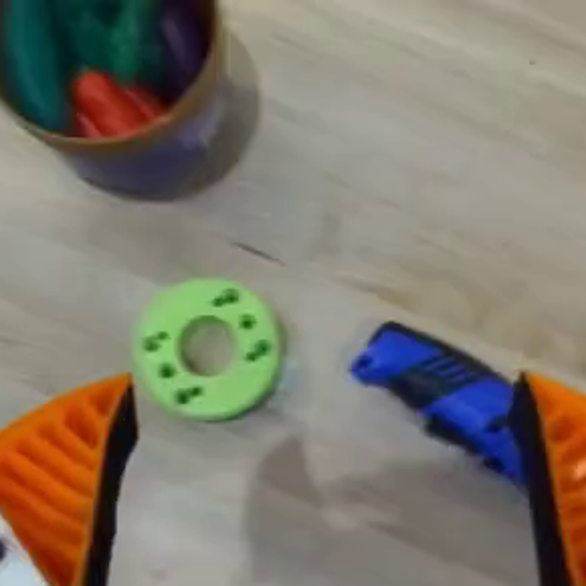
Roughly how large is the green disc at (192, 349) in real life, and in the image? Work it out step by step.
Real size ≈ 9.0 cm
Edges: (134, 349), (281, 349)
Size in the image = 281 - 134 = 147 px
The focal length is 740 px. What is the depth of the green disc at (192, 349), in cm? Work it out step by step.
Distance from the camera = focal length · real size / size in the image = 740 · 9.0 / 147 = 45.3 cm
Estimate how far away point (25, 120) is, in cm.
39.3
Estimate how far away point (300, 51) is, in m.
0.503
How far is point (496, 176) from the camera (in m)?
0.489
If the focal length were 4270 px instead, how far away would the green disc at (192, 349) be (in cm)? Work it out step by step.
Distance from the camera = focal length · real size / size in the image = 4270 · 9.0 / 147 = 261.4 cm
